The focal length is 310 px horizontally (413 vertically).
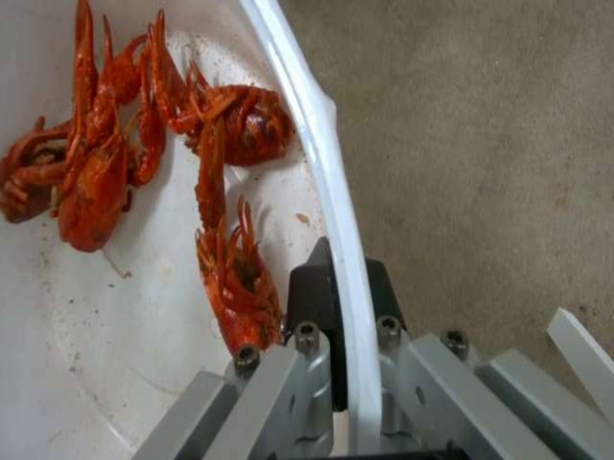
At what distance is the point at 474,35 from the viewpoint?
0.628 m

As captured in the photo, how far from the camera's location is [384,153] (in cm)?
70.0

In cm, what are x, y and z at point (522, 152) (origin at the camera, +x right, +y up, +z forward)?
(42.8, 11.8, 61.8)

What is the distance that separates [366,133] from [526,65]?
0.320 metres

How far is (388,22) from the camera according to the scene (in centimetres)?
65.9

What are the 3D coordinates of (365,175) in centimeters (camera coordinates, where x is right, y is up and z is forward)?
(13.3, 9.6, 71.8)

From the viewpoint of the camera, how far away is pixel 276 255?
16.8 centimetres

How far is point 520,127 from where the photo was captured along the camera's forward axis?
619 millimetres

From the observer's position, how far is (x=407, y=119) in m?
0.678

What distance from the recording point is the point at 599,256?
0.588 m

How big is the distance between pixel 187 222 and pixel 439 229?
61.9cm

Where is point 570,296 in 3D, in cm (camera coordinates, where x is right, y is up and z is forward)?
(51.1, -9.5, 60.5)

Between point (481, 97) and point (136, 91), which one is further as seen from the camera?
point (481, 97)

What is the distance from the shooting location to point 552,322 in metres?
0.582

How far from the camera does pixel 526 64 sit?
0.606 m

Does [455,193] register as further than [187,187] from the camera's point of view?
Yes

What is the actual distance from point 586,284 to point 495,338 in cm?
17.8

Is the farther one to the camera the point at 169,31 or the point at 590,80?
the point at 590,80

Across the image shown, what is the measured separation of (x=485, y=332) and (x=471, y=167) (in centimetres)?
26.6

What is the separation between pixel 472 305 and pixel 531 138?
27.6 cm
